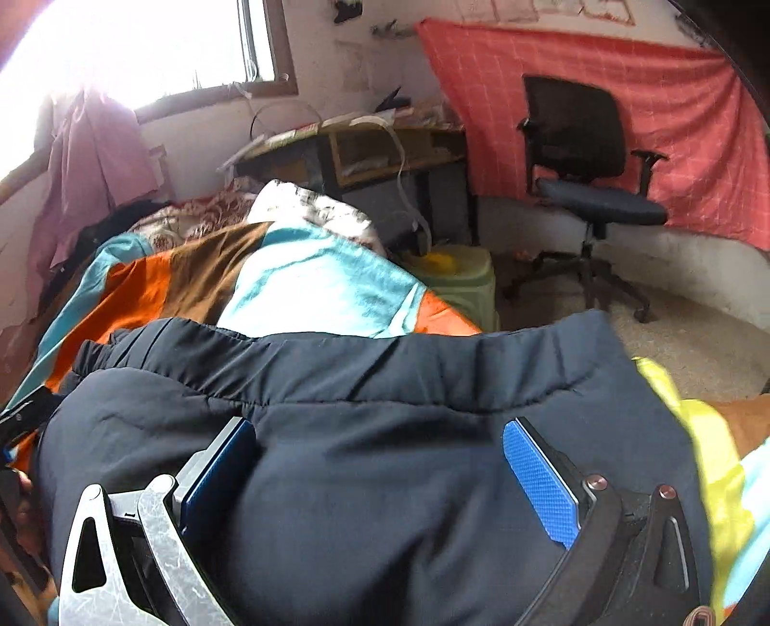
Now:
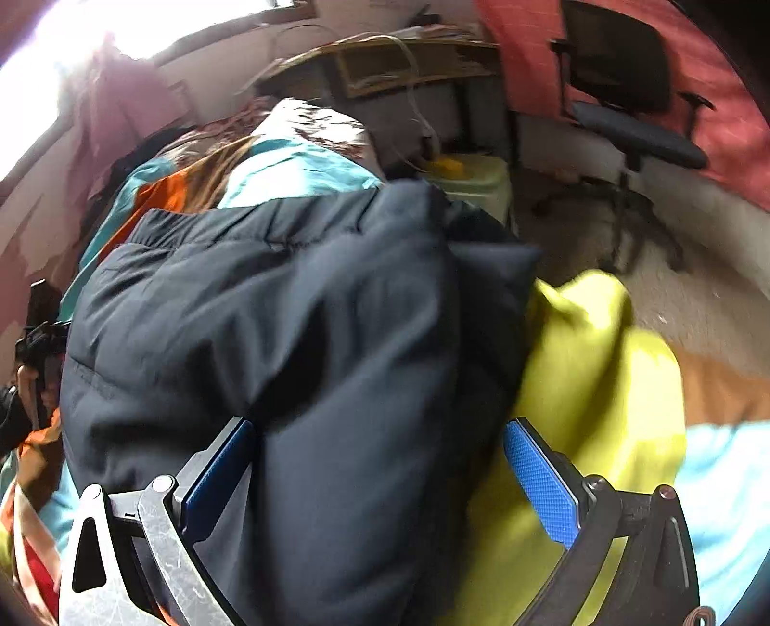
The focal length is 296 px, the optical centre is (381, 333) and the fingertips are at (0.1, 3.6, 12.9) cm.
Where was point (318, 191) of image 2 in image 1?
[368, 301]
